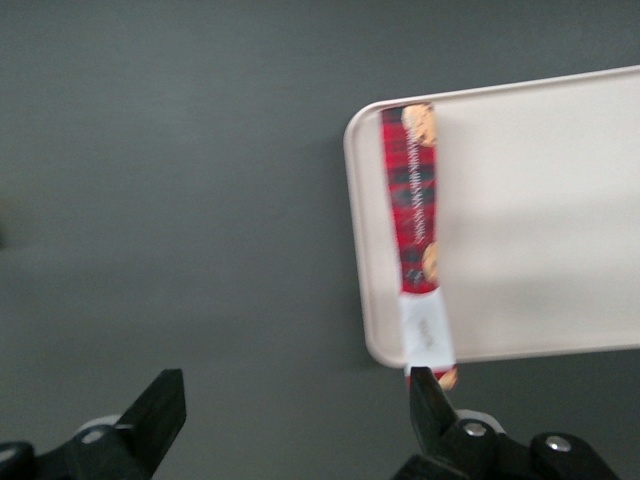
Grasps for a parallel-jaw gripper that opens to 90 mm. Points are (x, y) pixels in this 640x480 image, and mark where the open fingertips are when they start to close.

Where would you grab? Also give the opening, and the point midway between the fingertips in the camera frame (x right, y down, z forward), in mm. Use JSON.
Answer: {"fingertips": [[382, 260], [444, 252]], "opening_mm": 53, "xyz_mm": [76, 9, 329]}

